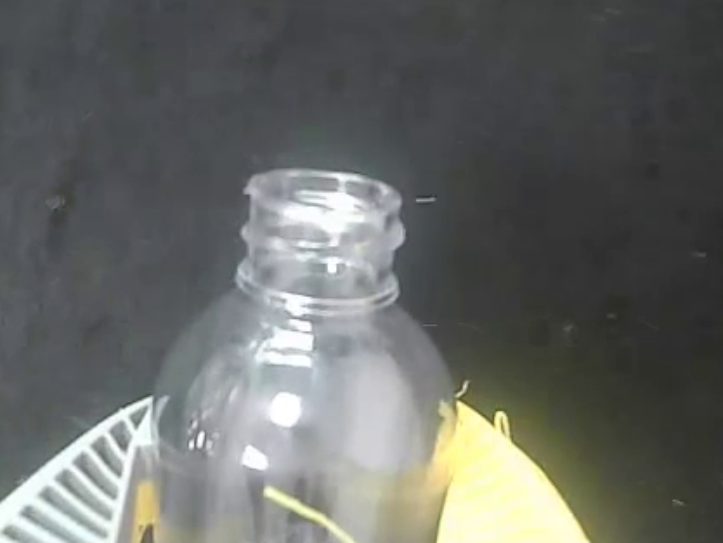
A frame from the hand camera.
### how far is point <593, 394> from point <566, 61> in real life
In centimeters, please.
7.2 cm

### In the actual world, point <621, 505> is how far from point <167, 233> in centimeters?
12.1 cm

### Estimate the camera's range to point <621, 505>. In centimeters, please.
18.5 cm

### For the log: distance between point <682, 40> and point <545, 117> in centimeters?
3.0 cm

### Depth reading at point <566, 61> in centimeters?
17.3 cm

